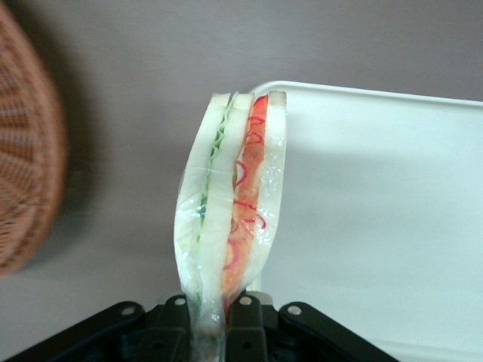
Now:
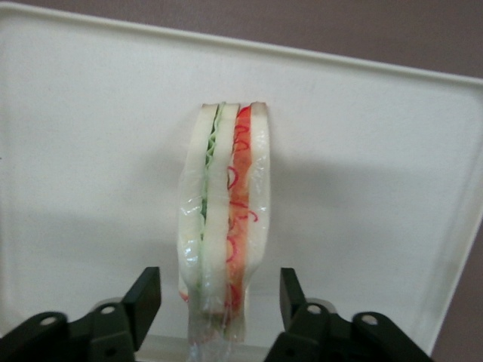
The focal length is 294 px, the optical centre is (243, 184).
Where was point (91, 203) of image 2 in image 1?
[310, 229]
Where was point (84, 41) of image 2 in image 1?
[326, 103]
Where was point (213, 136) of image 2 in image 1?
moved
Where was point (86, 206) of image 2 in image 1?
[306, 231]
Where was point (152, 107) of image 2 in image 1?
[374, 152]
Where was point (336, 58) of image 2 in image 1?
out of view
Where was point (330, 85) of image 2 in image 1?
out of view
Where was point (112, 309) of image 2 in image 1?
on the gripper
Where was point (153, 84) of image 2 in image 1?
[378, 134]
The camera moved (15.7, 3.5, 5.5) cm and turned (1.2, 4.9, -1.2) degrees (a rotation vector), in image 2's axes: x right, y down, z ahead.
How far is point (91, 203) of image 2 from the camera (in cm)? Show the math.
In image 1: (310, 229)
Lens distortion: small
With the camera's turn undone = (310, 229) rotated by (-1.2, -4.9, 1.2) degrees = (283, 236)
Shift in x = 283 − 91 = 192 px
Pixels from centre = 283 − 243 = 40 px
Depth = (focal length × move right − pixels from centre × move ahead) ÷ shift = (294 × 15.7 − 40 × 5.5) ÷ 192 = (4615.8 − 220) ÷ 192 = 4395.8 ÷ 192 = 22.9 cm
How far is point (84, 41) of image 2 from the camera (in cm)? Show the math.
In image 1: (326, 103)
Lens distortion: small
With the camera's turn undone = (326, 103) rotated by (-1.2, -4.9, 1.2) degrees = (301, 113)
Shift in x = 301 − 84 = 217 px
Pixels from centre = 301 − 243 = 58 px
Depth = (focal length × move right − pixels from centre × move ahead) ÷ shift = (294 × 15.7 − 58 × 5.5) ÷ 217 = (4615.8 − 319) ÷ 217 = 4296.8 ÷ 217 = 19.8 cm
